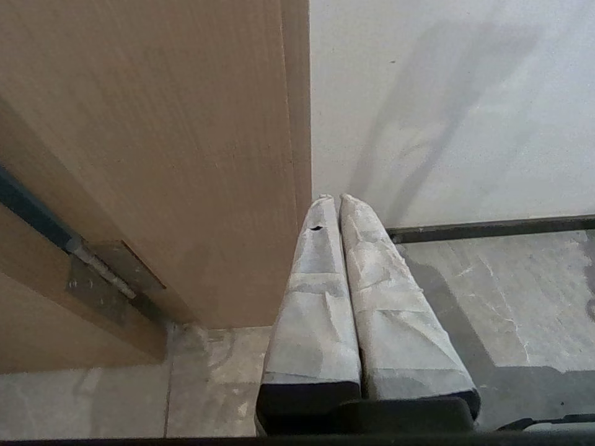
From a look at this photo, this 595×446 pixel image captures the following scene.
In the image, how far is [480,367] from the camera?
696 mm

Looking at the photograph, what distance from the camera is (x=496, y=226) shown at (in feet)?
2.645

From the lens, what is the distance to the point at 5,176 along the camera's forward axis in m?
0.341

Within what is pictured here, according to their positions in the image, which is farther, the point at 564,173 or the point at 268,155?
the point at 564,173

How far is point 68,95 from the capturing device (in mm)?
263

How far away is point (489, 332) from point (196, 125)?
663mm

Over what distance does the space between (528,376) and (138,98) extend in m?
0.741

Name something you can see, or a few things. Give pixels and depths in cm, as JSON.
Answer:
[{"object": "off-white wall", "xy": [493, 111], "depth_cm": 52.2}]

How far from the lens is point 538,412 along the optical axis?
660 mm

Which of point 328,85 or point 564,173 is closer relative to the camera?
point 328,85

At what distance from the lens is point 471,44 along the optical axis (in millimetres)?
432

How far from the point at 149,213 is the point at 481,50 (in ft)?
1.277

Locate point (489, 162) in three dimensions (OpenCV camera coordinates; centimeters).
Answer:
(29.7, -9.3, 62.1)

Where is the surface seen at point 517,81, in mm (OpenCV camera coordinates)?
(263, -169, 480)

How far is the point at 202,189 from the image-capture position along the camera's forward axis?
0.359 meters

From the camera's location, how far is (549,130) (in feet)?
1.843

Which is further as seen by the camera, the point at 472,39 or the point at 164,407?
the point at 164,407

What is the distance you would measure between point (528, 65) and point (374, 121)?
18.4 cm
